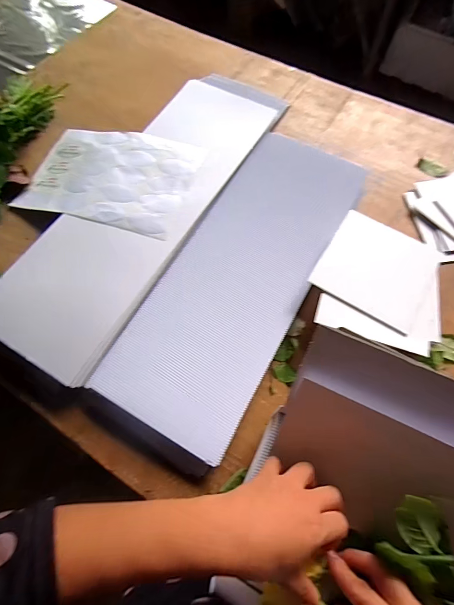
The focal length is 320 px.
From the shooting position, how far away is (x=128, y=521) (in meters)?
0.217

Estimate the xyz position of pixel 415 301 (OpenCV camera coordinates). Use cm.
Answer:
(27.7, -0.2, 46.6)

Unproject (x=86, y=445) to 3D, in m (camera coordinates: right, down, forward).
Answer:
(-0.197, 0.201, 0.446)

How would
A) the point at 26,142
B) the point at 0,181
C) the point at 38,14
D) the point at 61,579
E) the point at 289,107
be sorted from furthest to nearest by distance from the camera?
the point at 38,14
the point at 289,107
the point at 26,142
the point at 0,181
the point at 61,579

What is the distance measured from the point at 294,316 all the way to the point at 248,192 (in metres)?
0.252

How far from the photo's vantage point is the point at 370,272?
490 millimetres

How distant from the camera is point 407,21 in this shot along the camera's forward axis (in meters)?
1.535

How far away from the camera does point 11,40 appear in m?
0.790

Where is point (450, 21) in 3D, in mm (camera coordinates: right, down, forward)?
(1053, -1324, 1501)

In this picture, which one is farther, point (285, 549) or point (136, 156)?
point (136, 156)

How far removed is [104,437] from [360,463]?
33.3cm

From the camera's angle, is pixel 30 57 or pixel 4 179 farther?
pixel 30 57

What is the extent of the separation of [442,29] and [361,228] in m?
1.772

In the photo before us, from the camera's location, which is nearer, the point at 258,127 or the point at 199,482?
the point at 199,482

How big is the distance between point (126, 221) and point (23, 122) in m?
0.303

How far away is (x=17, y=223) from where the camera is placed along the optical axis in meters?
0.587

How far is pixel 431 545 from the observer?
0.263 m

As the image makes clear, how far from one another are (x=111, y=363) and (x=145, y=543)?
0.967ft

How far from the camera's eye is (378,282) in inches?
19.00

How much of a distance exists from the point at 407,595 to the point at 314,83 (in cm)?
89.6

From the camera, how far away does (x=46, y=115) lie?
67.7 cm

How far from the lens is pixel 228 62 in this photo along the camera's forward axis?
2.582 feet

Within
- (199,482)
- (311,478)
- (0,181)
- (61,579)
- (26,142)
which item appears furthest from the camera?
(26,142)
